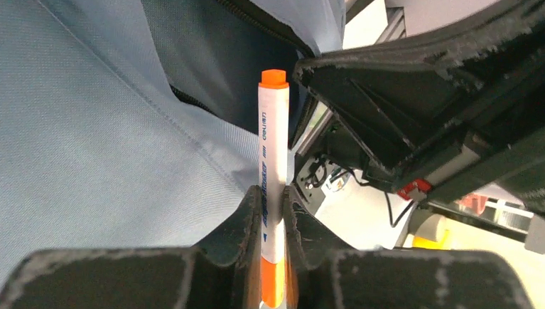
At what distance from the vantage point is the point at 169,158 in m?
0.21

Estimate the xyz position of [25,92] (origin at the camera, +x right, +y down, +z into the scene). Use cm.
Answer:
(-11.8, -3.0, 14.6)

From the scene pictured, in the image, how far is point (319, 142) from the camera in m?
0.46

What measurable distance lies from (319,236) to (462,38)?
0.356 feet

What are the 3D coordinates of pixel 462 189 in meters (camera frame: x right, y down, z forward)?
(0.083, 0.015, 0.132)

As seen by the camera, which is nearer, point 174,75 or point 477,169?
point 477,169

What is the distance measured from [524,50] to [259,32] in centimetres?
17.9

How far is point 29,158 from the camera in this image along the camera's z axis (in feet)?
0.50

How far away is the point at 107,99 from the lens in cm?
17.4

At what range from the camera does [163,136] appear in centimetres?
20.3

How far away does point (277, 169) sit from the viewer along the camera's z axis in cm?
13.9

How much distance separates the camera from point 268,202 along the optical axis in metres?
0.12

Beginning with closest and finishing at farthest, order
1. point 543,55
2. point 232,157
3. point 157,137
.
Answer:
point 543,55 → point 157,137 → point 232,157

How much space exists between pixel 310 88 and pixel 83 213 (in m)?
0.15

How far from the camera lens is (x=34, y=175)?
15.7 cm

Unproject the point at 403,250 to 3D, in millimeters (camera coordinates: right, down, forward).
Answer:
(15, 11, 34)

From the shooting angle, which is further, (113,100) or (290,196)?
(113,100)

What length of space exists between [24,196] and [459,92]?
0.692 feet

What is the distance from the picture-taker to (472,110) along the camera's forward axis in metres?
0.12

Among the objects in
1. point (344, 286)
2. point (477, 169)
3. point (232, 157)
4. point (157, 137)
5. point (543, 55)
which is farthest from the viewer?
point (232, 157)

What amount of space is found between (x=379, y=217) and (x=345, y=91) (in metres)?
0.66

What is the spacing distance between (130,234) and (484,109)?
0.21m

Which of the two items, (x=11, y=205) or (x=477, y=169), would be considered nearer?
(x=477, y=169)
